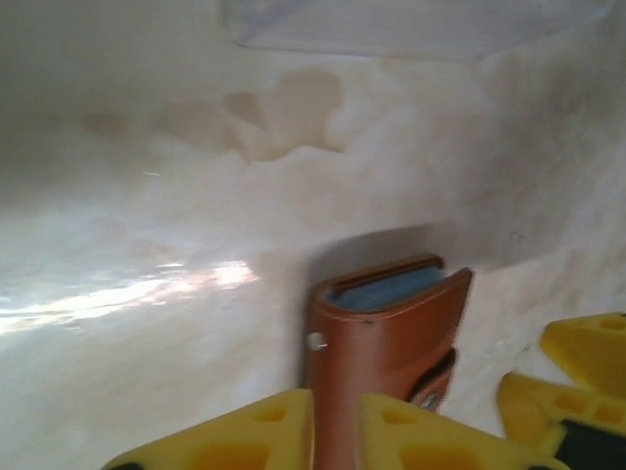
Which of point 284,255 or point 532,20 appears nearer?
point 284,255

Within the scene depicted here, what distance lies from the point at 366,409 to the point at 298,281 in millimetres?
94

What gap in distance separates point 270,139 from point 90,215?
5.3 cm

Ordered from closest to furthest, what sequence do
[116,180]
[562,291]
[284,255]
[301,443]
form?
[301,443] < [116,180] < [284,255] < [562,291]

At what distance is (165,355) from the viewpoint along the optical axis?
15.1 centimetres

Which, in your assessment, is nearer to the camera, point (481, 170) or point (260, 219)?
point (260, 219)

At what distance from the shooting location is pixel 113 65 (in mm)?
114

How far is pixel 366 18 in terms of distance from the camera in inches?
5.87

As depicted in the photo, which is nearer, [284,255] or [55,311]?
[55,311]

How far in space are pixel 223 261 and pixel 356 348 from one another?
5.5cm

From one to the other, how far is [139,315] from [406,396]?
0.111 m

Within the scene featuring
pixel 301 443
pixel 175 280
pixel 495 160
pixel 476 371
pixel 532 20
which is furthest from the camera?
pixel 476 371

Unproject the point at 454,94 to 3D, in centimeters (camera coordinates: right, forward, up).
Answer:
(5.4, 18.6, 5.4)

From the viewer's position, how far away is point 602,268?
0.350m

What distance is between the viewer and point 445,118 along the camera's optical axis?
188 mm

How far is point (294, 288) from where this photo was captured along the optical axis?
0.567 ft

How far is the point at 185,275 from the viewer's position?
0.476 ft

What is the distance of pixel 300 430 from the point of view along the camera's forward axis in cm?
7.4

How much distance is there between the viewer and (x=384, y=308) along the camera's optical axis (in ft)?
0.563

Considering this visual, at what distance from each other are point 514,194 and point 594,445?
128 mm

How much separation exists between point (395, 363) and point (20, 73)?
0.144 meters

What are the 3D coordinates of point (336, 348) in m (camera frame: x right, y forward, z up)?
(0.008, 0.167, -0.039)

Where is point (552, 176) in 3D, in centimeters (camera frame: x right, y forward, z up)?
(12.7, 25.5, 3.1)
